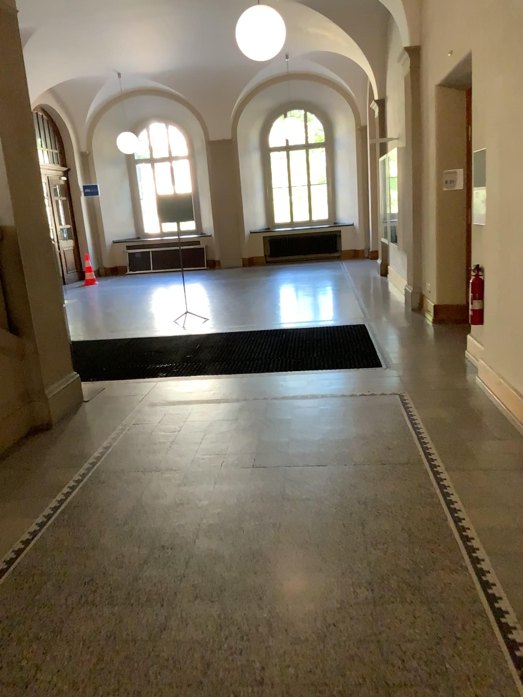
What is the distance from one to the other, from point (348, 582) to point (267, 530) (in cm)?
54

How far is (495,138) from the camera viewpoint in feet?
12.8

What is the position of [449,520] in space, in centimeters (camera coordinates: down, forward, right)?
(85, 275, 90)

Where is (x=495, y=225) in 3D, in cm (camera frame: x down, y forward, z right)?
(-81, 409, 166)

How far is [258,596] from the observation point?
2.32m

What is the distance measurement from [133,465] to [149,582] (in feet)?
4.00

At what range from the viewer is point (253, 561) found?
256 centimetres

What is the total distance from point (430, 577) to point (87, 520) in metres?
1.71

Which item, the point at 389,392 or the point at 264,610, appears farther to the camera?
the point at 389,392

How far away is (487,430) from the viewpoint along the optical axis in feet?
12.4

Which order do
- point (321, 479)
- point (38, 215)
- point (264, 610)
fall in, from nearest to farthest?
point (264, 610) → point (321, 479) → point (38, 215)

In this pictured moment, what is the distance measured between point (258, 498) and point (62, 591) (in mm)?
1078

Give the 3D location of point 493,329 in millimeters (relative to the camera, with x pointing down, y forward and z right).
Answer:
(-83, 4234, 1700)

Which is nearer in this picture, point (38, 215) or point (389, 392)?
point (38, 215)

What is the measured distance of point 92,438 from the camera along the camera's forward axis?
4.11 metres

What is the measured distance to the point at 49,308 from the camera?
4570 mm

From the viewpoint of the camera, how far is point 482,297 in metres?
4.46

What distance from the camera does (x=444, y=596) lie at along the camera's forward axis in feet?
7.34

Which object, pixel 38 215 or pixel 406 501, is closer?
pixel 406 501

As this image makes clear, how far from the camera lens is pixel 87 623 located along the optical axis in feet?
7.34

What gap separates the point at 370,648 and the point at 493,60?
3.62 meters

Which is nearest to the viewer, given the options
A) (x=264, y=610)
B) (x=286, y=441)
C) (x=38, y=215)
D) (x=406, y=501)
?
(x=264, y=610)

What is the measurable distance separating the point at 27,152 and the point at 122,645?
11.4ft
